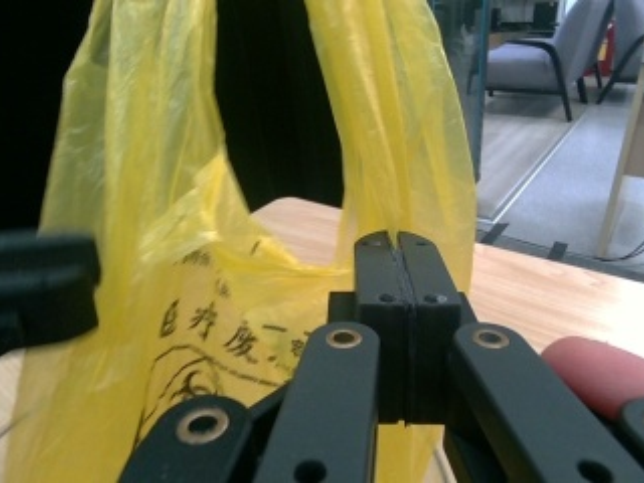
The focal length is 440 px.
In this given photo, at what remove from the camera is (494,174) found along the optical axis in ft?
7.440

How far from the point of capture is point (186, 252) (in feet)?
0.517

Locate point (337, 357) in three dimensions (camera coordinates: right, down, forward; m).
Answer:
(0.002, 0.018, 0.068)

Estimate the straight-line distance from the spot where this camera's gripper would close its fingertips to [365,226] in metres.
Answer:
0.018

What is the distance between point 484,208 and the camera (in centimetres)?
196.1

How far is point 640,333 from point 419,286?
39.1 cm

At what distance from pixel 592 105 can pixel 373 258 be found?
383.1 centimetres

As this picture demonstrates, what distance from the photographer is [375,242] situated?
0.112 meters

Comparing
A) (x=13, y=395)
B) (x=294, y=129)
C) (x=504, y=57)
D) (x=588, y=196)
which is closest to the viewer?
(x=13, y=395)

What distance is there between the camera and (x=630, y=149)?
1331 mm

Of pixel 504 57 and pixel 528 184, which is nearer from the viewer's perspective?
pixel 528 184

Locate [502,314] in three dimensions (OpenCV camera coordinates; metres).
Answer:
(0.173, 0.071, 0.407)

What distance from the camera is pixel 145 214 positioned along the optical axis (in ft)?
0.507

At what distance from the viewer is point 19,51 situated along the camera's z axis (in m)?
0.910

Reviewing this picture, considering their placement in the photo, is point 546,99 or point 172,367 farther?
point 546,99

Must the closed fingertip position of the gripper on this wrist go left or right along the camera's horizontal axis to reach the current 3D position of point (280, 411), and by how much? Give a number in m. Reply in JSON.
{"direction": "left", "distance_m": 0.023}

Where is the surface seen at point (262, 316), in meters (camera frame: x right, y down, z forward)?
(-0.021, 0.027, 0.159)

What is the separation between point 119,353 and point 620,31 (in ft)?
13.212

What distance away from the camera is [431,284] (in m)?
0.085

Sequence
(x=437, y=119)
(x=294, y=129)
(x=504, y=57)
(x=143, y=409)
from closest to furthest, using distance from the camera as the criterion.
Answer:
(x=437, y=119)
(x=143, y=409)
(x=294, y=129)
(x=504, y=57)

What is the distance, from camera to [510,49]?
298.5cm

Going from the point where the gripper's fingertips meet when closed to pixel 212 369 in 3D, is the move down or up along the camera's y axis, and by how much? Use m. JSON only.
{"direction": "down", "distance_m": 0.038}

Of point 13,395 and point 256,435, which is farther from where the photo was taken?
point 13,395

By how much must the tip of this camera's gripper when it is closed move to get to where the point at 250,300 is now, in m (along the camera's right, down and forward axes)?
(-0.043, 0.013, 0.050)

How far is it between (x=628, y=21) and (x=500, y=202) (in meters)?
2.249

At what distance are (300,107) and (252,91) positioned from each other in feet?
0.533

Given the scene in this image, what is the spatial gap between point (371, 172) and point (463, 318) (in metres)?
0.047
